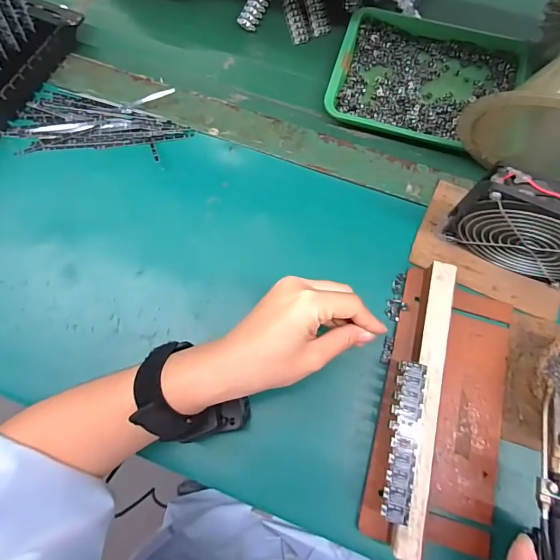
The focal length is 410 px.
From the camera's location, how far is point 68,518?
288 mm

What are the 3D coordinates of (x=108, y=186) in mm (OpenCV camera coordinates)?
(-182, -102, 434)

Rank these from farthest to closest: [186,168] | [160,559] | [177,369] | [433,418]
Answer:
[186,168] → [160,559] → [433,418] → [177,369]

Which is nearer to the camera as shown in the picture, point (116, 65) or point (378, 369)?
point (378, 369)

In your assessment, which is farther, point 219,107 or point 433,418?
point 219,107

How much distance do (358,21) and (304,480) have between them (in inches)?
19.22

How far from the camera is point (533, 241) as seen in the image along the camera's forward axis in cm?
32.3

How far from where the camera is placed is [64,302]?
1.325 feet

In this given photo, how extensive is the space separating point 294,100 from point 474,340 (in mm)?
323

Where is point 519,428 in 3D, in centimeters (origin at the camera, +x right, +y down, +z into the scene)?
(20.5, 12.4, 36.1)

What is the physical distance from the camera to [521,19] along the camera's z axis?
44.1 centimetres

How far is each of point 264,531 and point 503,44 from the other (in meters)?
0.564

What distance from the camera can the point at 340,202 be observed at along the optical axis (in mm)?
416

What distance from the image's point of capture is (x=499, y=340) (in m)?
0.375

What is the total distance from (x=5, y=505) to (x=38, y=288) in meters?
0.196

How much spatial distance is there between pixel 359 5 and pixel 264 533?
576mm

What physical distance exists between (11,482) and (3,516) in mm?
18

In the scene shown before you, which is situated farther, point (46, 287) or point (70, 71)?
point (70, 71)

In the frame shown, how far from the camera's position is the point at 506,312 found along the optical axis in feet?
1.251

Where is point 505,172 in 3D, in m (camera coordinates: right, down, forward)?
(0.167, -0.080, 0.286)

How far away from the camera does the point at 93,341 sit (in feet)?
1.284

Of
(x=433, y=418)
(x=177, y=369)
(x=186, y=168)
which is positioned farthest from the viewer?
(x=186, y=168)

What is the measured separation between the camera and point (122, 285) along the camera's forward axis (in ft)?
1.336
